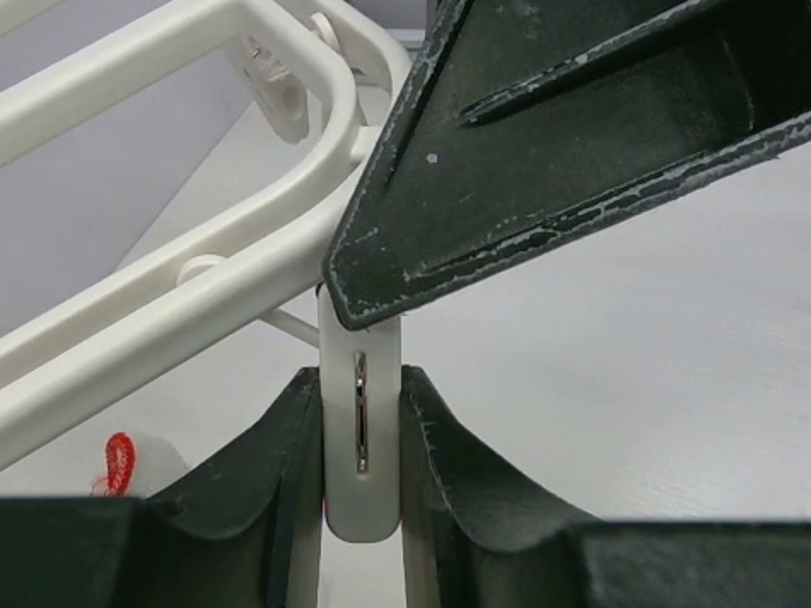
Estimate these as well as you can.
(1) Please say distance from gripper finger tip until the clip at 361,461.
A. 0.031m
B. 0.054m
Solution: A.
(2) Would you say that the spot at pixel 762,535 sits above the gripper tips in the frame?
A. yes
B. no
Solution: B.
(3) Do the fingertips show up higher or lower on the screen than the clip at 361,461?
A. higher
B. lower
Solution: A.
